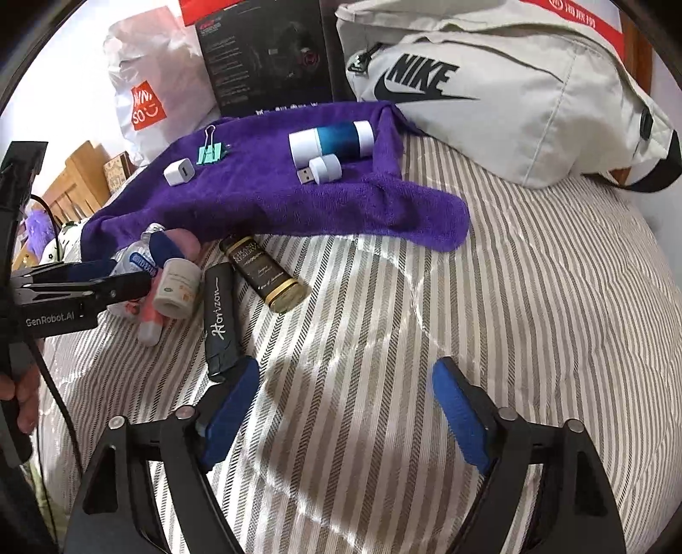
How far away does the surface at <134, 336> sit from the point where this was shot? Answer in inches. About 6 inches from the camera.
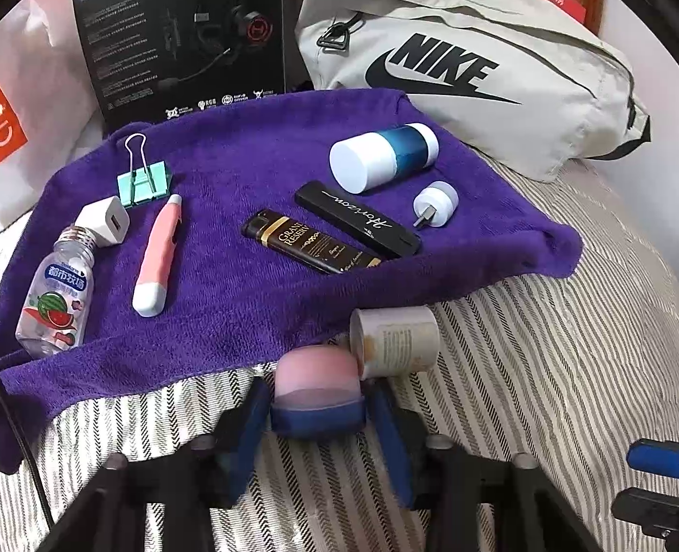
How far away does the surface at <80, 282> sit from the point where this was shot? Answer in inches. About 5 inches from the camera.
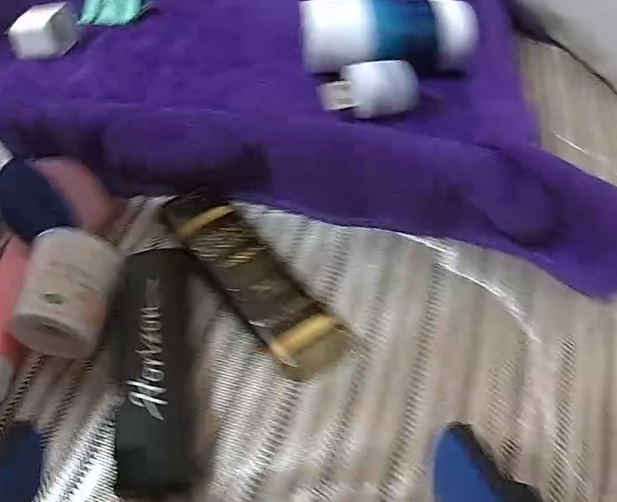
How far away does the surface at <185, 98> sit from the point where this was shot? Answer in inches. About 9 inches from the camera.
